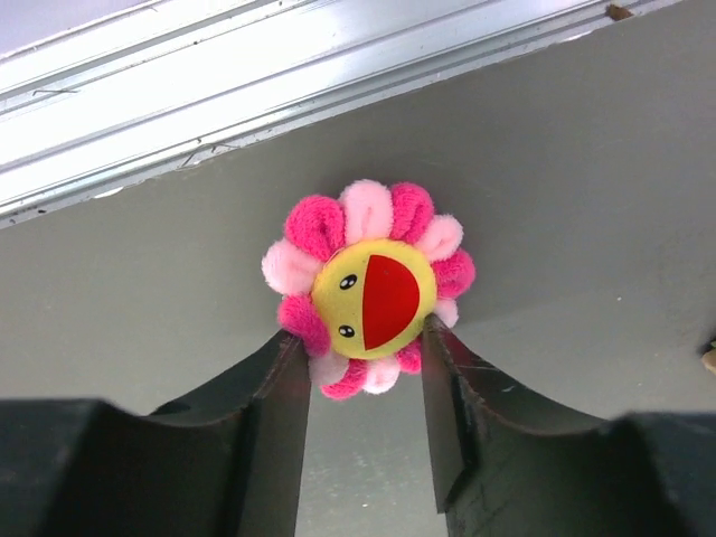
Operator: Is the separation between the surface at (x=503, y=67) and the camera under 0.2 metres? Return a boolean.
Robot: true
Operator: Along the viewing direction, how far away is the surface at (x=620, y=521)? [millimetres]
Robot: 30
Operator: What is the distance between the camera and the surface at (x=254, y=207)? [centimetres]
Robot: 14.0
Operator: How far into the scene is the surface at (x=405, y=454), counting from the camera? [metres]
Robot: 0.173
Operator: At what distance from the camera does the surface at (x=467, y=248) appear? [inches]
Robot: 5.7
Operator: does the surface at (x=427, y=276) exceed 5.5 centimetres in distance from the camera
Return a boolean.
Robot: true
